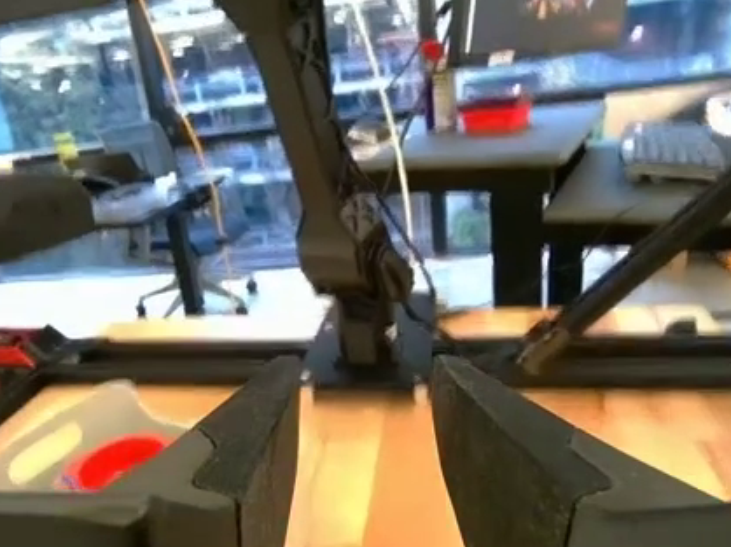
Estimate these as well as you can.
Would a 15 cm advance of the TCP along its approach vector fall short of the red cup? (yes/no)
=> Yes.
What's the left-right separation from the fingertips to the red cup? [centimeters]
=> Left by 13.7 cm.
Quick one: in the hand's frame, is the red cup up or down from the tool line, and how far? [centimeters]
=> Down by 18.4 cm.
